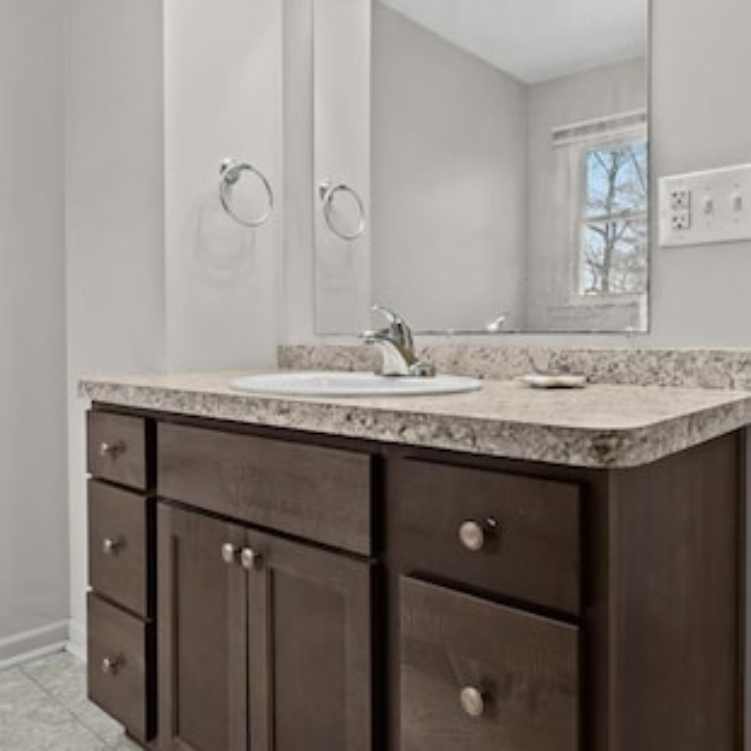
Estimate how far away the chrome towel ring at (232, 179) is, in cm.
199.9
